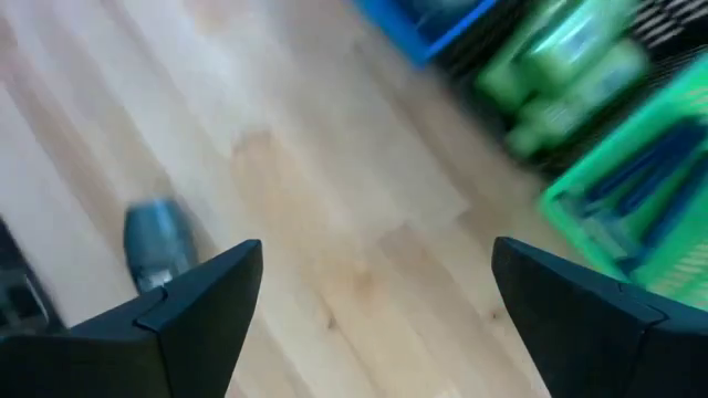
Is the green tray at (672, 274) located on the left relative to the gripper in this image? no
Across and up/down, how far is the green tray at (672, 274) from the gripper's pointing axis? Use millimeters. 202 right / 75 down
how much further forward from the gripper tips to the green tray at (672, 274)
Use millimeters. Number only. 110
